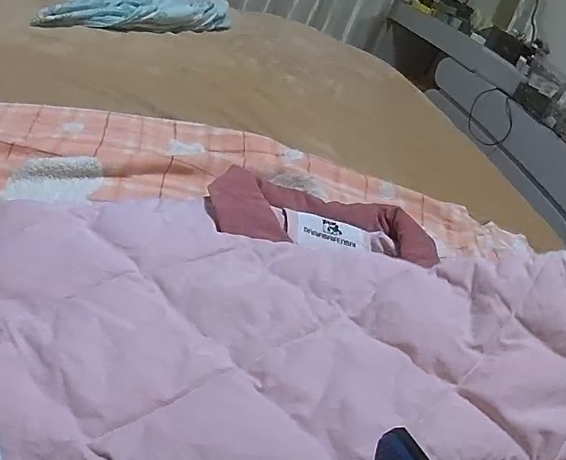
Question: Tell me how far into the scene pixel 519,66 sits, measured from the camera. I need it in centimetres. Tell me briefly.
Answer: Roughly 207.9 centimetres.

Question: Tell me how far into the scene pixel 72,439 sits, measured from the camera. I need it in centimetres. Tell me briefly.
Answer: Roughly 16.1 centimetres.

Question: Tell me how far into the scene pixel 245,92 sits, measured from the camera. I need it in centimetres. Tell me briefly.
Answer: Roughly 73.4 centimetres.

